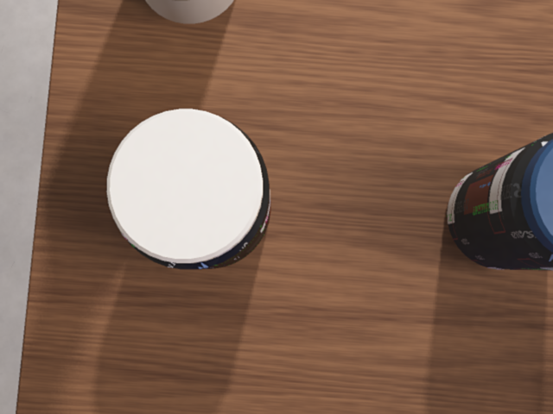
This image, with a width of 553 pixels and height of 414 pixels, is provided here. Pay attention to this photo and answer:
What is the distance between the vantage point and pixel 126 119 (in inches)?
17.84

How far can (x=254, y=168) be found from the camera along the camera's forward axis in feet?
1.05

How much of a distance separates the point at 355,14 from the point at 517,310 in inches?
9.40

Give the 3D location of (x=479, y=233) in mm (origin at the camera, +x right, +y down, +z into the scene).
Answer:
(122, 16, 380)

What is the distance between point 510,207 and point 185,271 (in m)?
0.22

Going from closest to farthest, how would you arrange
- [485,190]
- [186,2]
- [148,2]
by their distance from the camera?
[485,190] < [186,2] < [148,2]

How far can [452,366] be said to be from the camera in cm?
43.7

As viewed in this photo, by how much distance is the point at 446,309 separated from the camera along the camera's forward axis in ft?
1.45

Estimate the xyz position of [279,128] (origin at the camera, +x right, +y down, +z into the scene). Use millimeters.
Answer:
(2, -56, 453)

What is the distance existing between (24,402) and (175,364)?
0.348 ft

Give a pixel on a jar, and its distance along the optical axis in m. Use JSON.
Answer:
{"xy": [189, 191], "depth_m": 0.319}

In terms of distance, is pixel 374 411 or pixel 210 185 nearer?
pixel 210 185

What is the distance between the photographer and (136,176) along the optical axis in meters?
0.32

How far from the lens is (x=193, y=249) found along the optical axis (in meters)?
0.32

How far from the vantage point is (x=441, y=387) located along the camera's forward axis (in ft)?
1.43

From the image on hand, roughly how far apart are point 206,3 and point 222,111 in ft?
0.24

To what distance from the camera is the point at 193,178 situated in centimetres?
31.9

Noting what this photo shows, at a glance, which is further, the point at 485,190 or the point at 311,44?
the point at 311,44
